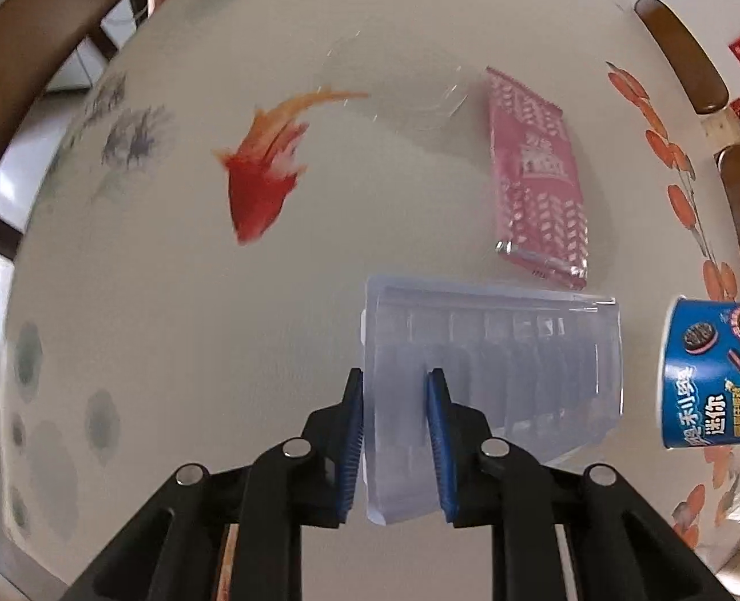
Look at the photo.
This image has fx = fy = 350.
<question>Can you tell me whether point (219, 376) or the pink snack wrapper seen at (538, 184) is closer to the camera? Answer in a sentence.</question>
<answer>Of point (219, 376) and the pink snack wrapper seen at (538, 184), nearest the camera position is point (219, 376).</answer>
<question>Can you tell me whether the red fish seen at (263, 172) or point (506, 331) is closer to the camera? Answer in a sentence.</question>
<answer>Of the red fish seen at (263, 172) and point (506, 331), nearest the camera position is point (506, 331).</answer>
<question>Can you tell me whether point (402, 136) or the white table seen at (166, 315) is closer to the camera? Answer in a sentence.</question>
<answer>Of point (402, 136) and the white table seen at (166, 315), nearest the camera position is the white table seen at (166, 315).</answer>
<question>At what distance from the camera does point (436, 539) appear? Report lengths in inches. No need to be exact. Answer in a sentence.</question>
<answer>The z-distance from the camera to point (436, 539) is 6 in.</answer>
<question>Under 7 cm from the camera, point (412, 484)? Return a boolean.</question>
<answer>False</answer>
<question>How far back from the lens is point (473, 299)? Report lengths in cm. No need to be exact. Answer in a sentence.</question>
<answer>From the viewpoint of this photo, point (473, 299) is 15 cm away.</answer>
